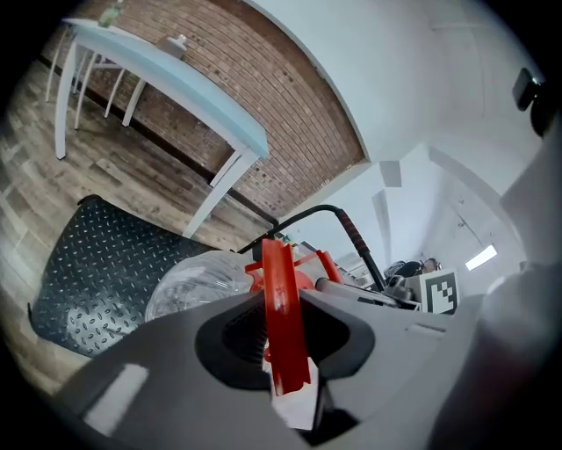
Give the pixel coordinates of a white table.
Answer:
[167,79]

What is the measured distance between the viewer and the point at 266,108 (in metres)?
0.855

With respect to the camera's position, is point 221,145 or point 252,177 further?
point 252,177

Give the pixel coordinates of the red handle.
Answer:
[282,308]

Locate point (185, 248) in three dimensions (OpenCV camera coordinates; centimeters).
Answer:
(-46.7, 11.6, 56.4)

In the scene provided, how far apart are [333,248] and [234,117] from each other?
8.219 feet

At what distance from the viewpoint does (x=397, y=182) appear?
1.152m

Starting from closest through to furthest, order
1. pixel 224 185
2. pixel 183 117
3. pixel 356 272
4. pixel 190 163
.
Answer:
pixel 224 185, pixel 183 117, pixel 190 163, pixel 356 272

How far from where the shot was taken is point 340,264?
295.2 cm

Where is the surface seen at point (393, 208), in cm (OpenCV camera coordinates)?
(175.1, -24.9, 167.5)

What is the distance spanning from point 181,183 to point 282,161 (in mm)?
927

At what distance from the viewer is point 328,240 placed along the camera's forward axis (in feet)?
7.252

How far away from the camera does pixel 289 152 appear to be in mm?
1149

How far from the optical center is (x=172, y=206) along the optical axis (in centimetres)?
77.0

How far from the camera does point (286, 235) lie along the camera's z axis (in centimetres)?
157.5

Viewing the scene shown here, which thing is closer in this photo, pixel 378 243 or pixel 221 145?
pixel 221 145

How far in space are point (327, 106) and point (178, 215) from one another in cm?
146.3

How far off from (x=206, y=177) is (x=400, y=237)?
3.789m

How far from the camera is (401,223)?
2003 millimetres
